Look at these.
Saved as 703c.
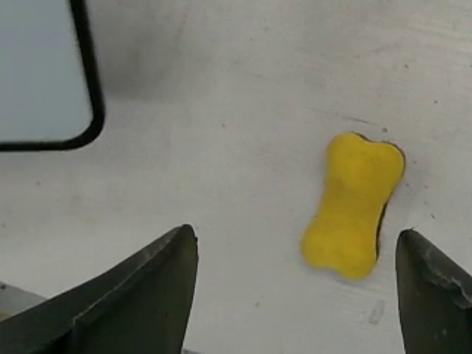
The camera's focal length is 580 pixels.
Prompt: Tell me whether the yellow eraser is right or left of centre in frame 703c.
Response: Right.

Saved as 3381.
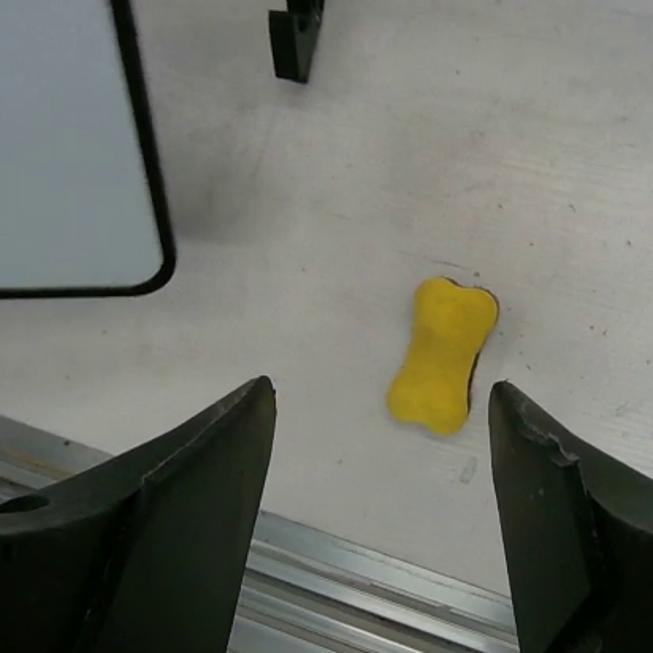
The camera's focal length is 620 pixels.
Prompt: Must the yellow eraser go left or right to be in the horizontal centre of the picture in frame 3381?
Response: Left.

